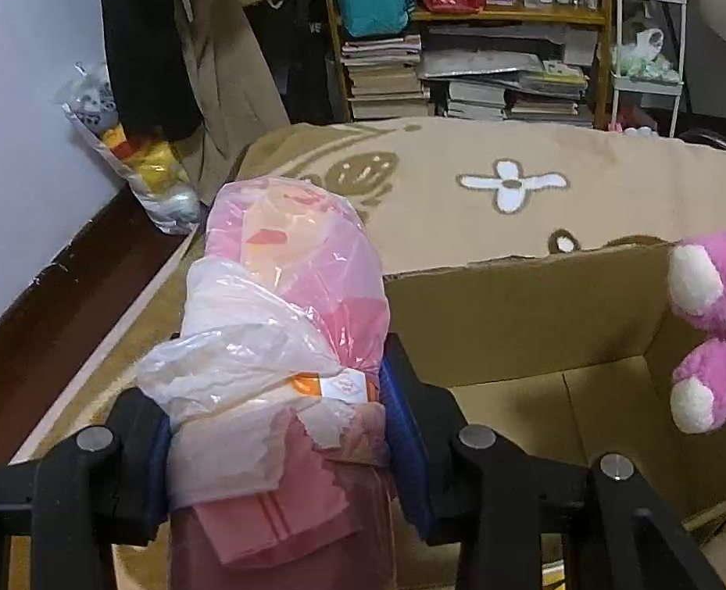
- depth from camera for the open cardboard box near (548,330)
Measure in centimetres. Reply in plain English.
- The camera sees the open cardboard box near (548,330) at a depth of 27.3 centimeters.
- What depth does the camera see point (53,29) at (centimetres)? Reply in plain English.
- The distance between the lens and point (53,29) is 82.1 centimeters.
- So how far is point (53,29) from the open cardboard box near (548,330) (centimetres)? Reply in plain English.
- A string stretched from point (53,29) to the open cardboard box near (548,330) would measure 116.7 centimeters.
- Give the 3D distance separating point (255,538) and point (341,348). Measure in centimetres. Reply in plain English.
- The straight-line distance between point (255,538) and point (341,348) is 4.8 centimeters.
- Which is nearer to us in this shot, point (523,66) or point (255,538)? Reply in plain English.
- The nearer to the camera, of point (523,66) and point (255,538), is point (255,538).
- For this image, is point (341,348) less than 6 centimeters away from the camera?
- No.
- Who is nearer to the camera, point (13,391) or point (134,276)? Reply in plain English.
- The nearer to the camera, of point (13,391) and point (134,276), is point (13,391).
- What is the distance between the camera and point (614,81) (centimetres)? Reply in plain English.
- From the viewpoint of this photo, point (614,81) is 96.1 centimeters away.
